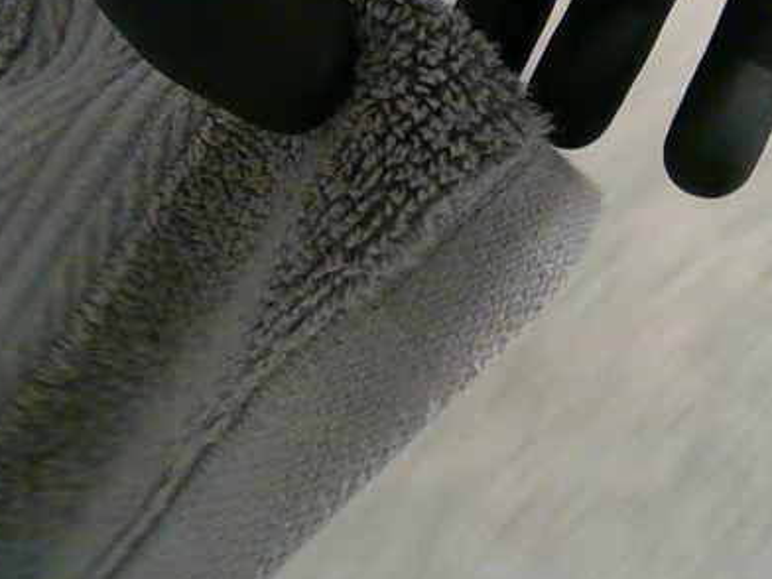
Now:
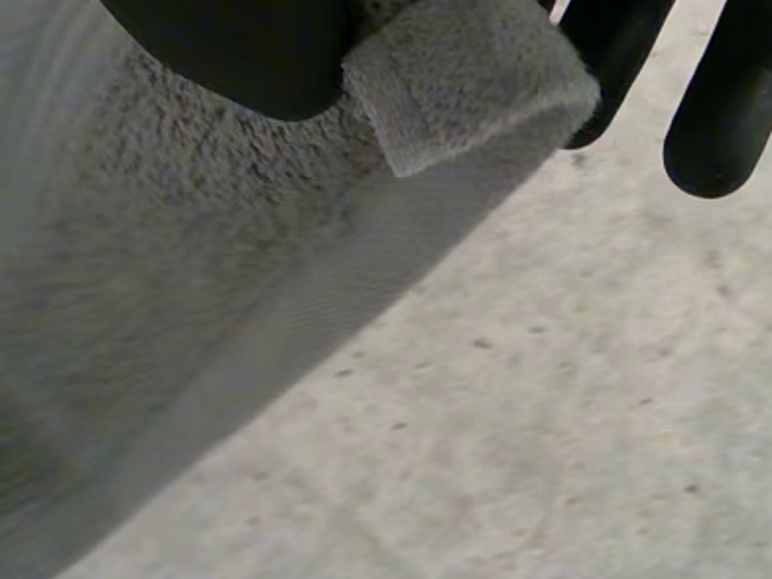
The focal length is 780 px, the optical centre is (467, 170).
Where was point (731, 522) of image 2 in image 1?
[715, 463]
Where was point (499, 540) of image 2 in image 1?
[479, 464]
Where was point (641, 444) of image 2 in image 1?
[630, 378]
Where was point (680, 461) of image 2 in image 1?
[669, 399]
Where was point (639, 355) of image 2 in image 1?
[636, 290]
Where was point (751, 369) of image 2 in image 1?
[749, 312]
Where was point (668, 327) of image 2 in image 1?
[669, 264]
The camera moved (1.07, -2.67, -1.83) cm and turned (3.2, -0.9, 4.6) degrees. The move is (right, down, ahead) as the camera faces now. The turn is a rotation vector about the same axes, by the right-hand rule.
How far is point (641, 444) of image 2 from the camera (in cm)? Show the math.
Same point in image 1: (630, 378)
Lens distortion: small
With the camera's turn undone = (630, 378) rotated by (-3.2, 0.9, -4.6) degrees = (664, 412)
Shift in y = 412 - 444 = -32 px
Pixels from centre = 412 - 170 = 242 px
Depth = (focal length · move down - pixels from centre · move ahead) / shift = (780 · (-2.67) - 242 · (-1.83)) / (-32) = (-2082.6 - (-442.86)) / (-32) = -1639.74 / (-32) = 51.2 cm
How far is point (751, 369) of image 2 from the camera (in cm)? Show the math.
Same point in image 1: (749, 312)
Lens distortion: small
With the camera's turn undone = (749, 312) rotated by (-3.2, 0.9, -4.6) degrees = (779, 334)
Shift in y = 334 - 369 = -35 px
Pixels from centre = 334 - 170 = 164 px
Depth = (focal length · move down - pixels from centre · move ahead) / shift = (780 · (-2.67) - 164 · (-1.83)) / (-35) = (-2082.6 - (-300.12)) / (-35) = -1782.48 / (-35) = 50.9 cm
